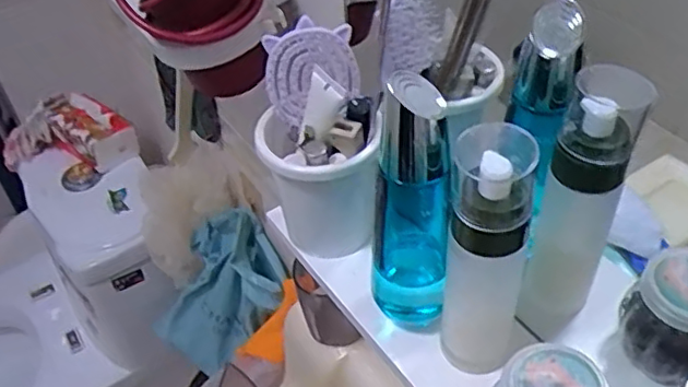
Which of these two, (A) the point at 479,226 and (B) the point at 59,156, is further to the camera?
(B) the point at 59,156

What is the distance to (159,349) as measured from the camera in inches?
47.25

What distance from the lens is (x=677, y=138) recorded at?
2091 millimetres

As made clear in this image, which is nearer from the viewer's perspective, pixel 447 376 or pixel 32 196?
pixel 447 376

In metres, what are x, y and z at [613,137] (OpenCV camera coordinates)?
(0.144, -0.030, 0.362)

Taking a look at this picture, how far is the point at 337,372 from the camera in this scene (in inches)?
24.36

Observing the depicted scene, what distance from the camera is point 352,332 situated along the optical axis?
60.2 cm

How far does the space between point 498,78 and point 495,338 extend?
188 millimetres

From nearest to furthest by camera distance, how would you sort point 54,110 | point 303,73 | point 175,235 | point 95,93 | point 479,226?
point 479,226 → point 303,73 → point 175,235 → point 54,110 → point 95,93

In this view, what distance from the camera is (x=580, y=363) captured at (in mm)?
349

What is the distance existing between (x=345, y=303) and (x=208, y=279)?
53.2 cm

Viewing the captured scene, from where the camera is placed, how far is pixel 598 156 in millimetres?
363

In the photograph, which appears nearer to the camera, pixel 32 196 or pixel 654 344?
pixel 654 344

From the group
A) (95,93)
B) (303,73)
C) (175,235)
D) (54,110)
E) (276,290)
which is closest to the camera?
(303,73)

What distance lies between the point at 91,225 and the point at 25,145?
7.98 inches

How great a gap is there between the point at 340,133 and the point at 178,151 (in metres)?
0.523

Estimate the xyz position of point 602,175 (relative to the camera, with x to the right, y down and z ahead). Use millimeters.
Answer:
(140, -10, 366)

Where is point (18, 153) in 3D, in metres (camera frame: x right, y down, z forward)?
(-0.575, -0.070, 1.191)

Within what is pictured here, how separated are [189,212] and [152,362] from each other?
43.4 centimetres

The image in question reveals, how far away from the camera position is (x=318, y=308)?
641 millimetres

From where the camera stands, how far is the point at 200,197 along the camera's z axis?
958 mm

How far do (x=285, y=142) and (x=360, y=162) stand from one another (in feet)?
0.213

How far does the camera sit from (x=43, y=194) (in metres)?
1.166
